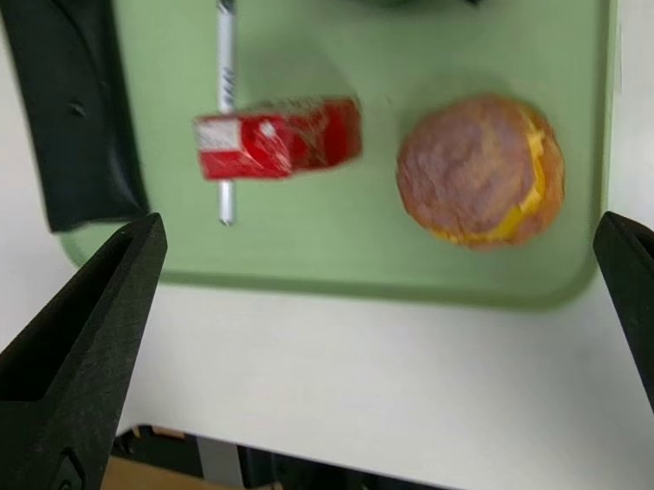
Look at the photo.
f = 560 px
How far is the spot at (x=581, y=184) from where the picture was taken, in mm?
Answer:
277 millimetres
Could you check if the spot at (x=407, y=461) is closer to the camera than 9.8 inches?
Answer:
no
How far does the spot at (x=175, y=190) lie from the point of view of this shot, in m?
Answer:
0.383 metres
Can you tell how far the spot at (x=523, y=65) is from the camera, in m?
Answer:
0.271 metres
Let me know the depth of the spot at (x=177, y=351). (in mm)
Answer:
437 millimetres
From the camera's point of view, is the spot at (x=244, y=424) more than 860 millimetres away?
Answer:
no
